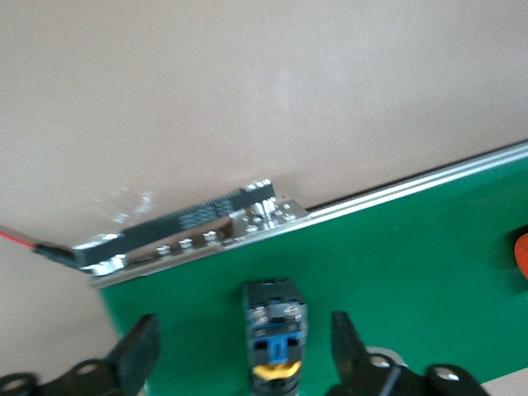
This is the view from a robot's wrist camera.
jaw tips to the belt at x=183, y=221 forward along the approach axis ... 3.4cm.
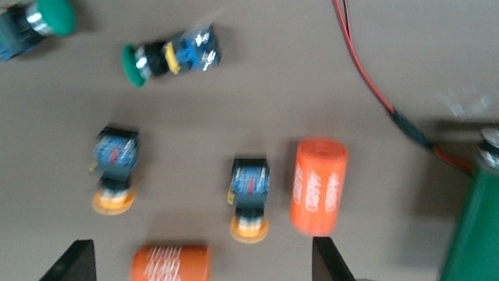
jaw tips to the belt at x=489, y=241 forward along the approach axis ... 14.8cm.
